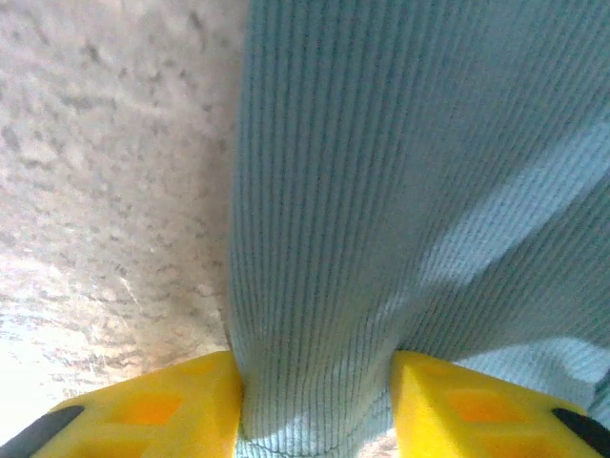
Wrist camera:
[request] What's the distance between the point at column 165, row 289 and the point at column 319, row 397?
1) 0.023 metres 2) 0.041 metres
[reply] 2) 0.041 metres
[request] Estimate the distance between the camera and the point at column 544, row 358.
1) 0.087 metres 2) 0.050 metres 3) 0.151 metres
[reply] 1) 0.087 metres
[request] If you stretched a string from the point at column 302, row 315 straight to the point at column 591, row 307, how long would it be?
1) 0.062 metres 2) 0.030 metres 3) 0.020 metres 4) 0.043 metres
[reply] 1) 0.062 metres
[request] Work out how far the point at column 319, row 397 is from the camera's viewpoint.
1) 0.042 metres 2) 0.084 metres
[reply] 2) 0.084 metres
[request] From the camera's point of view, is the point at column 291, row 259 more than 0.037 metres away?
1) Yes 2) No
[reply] 1) Yes
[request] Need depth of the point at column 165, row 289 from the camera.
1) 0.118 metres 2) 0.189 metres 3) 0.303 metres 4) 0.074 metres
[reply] 4) 0.074 metres
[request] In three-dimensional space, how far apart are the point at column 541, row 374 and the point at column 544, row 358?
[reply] 0.006 metres
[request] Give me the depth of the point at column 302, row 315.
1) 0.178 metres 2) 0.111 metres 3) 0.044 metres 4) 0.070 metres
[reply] 4) 0.070 metres
